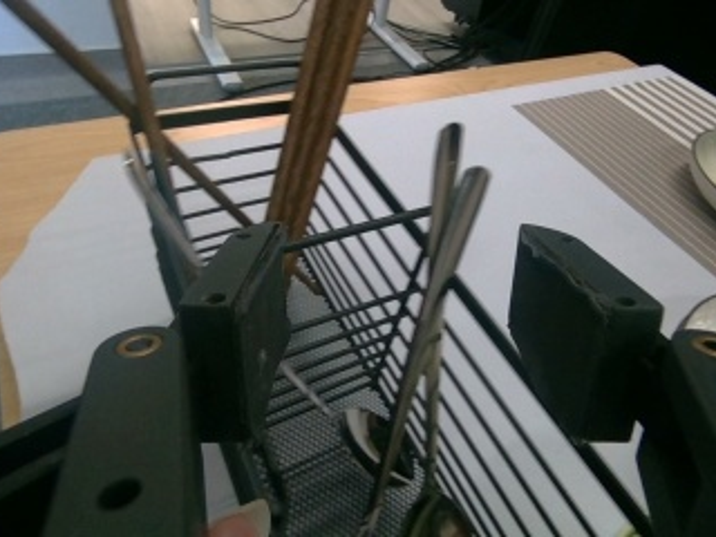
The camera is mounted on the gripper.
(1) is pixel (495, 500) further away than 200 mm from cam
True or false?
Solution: true
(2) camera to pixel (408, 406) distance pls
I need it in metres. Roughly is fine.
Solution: I'd estimate 0.16 m.
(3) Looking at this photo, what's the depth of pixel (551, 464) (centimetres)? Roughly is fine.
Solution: Looks like 26 cm.
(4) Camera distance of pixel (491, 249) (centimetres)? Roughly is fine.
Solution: I'd estimate 36 cm.
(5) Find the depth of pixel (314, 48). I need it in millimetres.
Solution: Pixel (314, 48) sits about 197 mm away.
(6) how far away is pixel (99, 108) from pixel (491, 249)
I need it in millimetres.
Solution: Around 1506 mm, point to point.
